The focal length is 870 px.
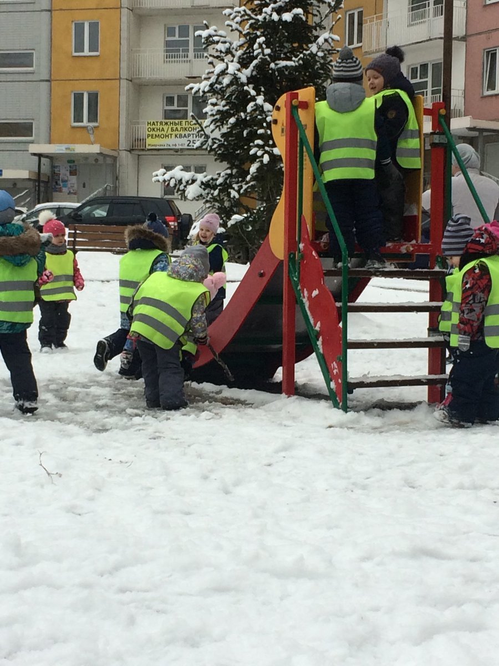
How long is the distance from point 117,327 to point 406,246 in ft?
19.8

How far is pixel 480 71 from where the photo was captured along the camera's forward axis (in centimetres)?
2811

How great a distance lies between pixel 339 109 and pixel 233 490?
3.36m

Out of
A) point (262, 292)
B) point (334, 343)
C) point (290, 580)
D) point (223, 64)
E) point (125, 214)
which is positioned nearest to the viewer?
point (290, 580)

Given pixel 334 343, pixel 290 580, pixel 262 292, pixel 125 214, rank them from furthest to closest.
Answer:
pixel 125 214 → pixel 262 292 → pixel 334 343 → pixel 290 580

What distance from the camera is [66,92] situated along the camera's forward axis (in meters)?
35.0

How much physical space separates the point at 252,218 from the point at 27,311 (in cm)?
697

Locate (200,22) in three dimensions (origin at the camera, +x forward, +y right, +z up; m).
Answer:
(35.00, -1.97, 12.46)

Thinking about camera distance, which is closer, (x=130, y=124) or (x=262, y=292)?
(x=262, y=292)

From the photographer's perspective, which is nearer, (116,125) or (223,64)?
(223,64)

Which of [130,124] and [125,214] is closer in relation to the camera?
[125,214]

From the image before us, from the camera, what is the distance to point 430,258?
690 centimetres

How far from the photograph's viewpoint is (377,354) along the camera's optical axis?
31.6 ft

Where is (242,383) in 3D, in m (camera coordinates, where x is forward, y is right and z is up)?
(8.08, -0.07, -0.47)

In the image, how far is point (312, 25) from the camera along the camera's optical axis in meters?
13.1

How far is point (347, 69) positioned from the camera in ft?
21.0

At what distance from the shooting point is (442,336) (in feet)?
21.5

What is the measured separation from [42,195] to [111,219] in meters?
11.9

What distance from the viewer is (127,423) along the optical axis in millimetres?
5812

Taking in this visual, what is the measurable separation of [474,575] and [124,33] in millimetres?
34312

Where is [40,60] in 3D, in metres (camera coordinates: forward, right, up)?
(34.91, -8.39, 10.92)

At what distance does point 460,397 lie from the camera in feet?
18.5

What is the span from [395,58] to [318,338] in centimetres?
229
